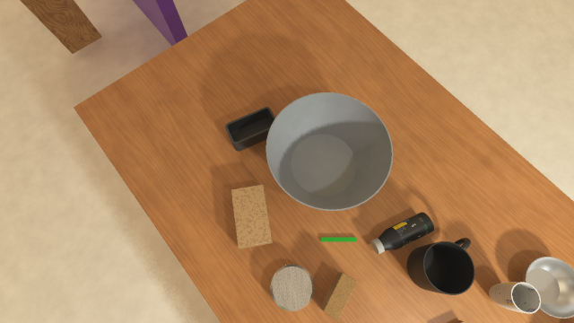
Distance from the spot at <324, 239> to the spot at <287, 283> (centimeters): 12.1 cm
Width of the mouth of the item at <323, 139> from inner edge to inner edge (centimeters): 24.7 cm
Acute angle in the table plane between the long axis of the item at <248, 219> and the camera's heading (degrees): 11°
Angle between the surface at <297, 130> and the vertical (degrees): 30°
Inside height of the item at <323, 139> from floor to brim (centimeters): 10.1 cm
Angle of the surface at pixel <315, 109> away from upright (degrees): 25°
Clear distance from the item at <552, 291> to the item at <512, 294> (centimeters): 1.2 cm
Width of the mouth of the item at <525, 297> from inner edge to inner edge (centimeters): 4.8 cm
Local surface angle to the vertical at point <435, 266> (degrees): 90°
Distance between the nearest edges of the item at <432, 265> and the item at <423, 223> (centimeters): 1.6 cm
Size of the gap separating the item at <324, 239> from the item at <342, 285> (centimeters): 6.2 cm
